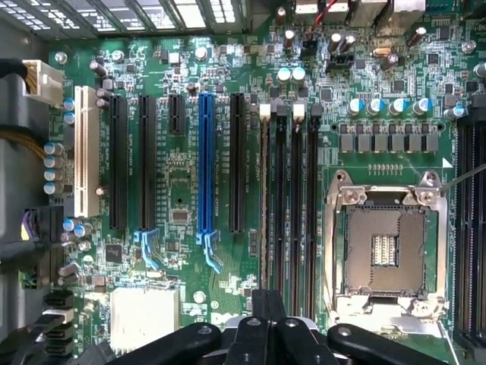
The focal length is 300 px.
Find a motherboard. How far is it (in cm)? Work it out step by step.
Position in the image: (282, 157)
Endpoints: (47, 181), (478, 181)
Size in the image = 478 - 47 = 431 px
Real size: about 28.6 cm
Depth = focal length * real size / size in the image = 300 * 28.6 / 431 = 19.9 cm
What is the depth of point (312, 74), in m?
0.196
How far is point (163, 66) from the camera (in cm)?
20.4
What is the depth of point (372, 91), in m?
0.193
